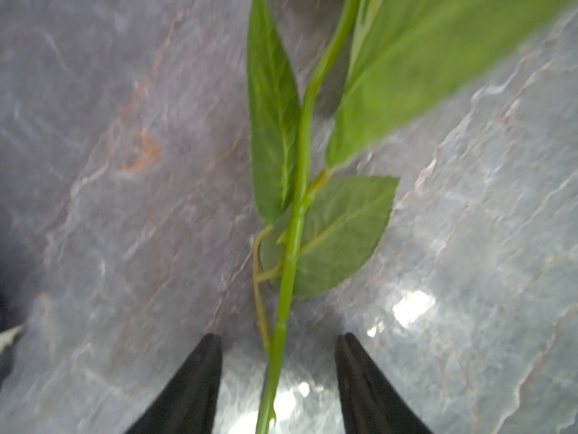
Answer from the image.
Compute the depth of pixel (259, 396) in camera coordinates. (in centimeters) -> 10.0 centimeters
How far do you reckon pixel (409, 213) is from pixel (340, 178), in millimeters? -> 29 millimeters
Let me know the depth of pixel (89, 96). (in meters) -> 0.090 meters
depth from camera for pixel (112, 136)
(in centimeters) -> 9.2 centimeters
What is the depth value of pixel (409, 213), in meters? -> 0.095 meters
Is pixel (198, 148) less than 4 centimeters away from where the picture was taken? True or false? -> false
